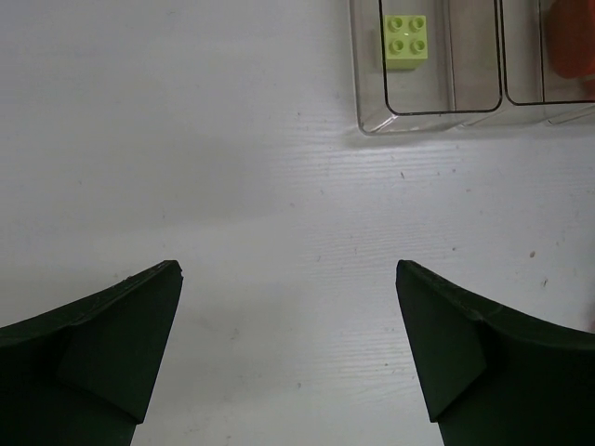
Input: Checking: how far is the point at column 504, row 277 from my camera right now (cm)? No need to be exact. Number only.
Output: 30
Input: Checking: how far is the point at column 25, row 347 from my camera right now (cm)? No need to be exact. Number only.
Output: 7
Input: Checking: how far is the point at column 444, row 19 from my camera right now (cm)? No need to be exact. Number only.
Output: 28
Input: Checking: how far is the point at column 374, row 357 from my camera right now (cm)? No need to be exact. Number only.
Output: 29
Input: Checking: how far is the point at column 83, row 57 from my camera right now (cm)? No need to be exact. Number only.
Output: 26
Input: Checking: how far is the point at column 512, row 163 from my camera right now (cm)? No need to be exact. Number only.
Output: 30
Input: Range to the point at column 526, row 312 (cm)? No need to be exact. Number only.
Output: 30
